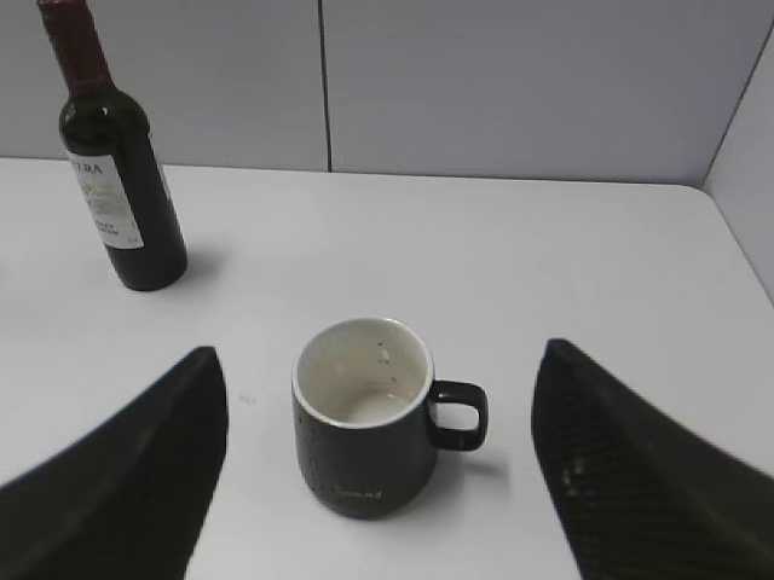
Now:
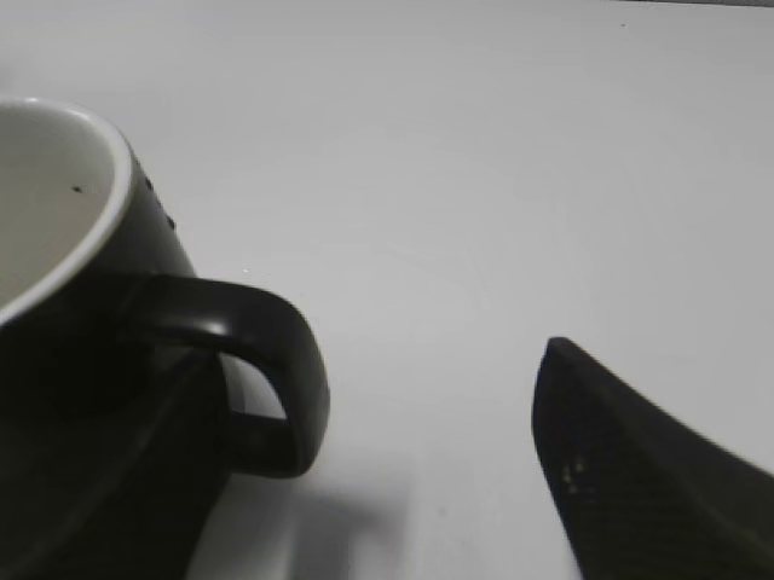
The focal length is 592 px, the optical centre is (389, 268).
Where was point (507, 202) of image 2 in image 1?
[525, 323]
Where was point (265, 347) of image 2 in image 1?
[478, 403]
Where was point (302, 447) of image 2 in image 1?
[480, 437]
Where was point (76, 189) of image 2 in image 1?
[379, 346]
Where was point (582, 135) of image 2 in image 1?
[558, 282]
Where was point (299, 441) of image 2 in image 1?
[479, 435]
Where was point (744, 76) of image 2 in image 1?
[641, 241]
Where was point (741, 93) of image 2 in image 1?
[639, 252]
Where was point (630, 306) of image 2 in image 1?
hidden
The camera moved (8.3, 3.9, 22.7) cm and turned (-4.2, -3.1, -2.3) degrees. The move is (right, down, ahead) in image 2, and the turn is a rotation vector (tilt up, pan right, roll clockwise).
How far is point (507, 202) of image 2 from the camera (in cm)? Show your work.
Same point in image 1: (525, 323)
Lens distortion: small
With the camera's turn undone = (525, 323) rotated by (4.2, 3.1, 2.3) degrees = (557, 286)
Disparity in y = 286 - 202 = 84 px
Pixels from centre = 286 - 268 = 18 px
Depth = (focal length * move down - pixels from centre * move ahead) / disparity = (592 * 3.9 - 18 * 22.7) / 84 = (2308.8 - 408.6) / 84 = 1900.2 / 84 = 22.6 cm
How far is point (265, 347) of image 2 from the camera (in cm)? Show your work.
Same point in image 1: (478, 403)
Lens distortion: small
With the camera's turn undone = (478, 403) rotated by (4.2, 3.1, 2.3) degrees = (505, 363)
Disparity in x = 505 - 265 = 240 px
Pixels from centre = 505 - 389 = 116 px
Depth = (focal length * move right - pixels from centre * move ahead) / disparity = (592 * 8.3 - 116 * 22.7) / 240 = (4913.6 - 2633.2) / 240 = 2280.4 / 240 = 9.5 cm
